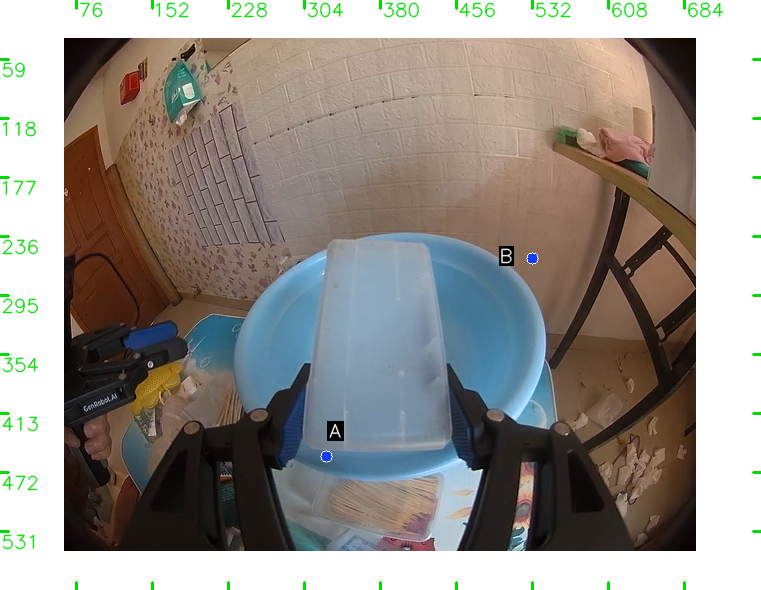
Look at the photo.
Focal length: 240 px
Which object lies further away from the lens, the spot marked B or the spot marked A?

the spot marked B

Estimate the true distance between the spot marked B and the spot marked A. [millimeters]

around 718 millimeters

